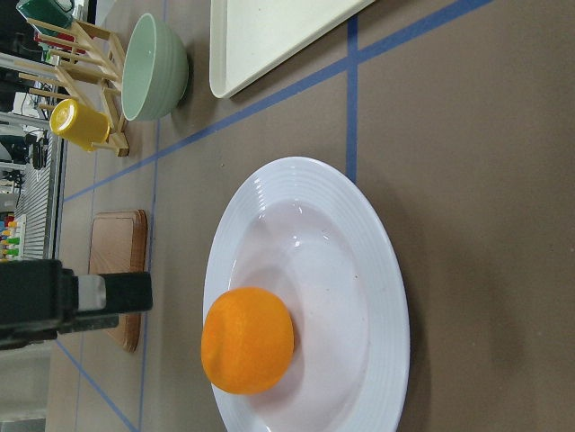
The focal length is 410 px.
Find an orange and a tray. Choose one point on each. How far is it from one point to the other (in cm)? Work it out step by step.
Orange: at (248, 328), depth ≈ 29.3 cm
Tray: at (254, 33), depth ≈ 40.6 cm
Difference across the image ≈ 25.8 cm
Depth difference = 40.6 - 29.3 = 11.3 cm
Straight-line distance = √(difference across the image² + depth difference²) = √(25.8² + 11.3²) = 28.2 cm
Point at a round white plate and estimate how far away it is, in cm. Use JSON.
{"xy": [300, 236], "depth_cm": 31.1}
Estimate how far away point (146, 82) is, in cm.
58.4
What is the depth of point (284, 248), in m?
0.326
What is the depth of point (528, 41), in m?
0.200
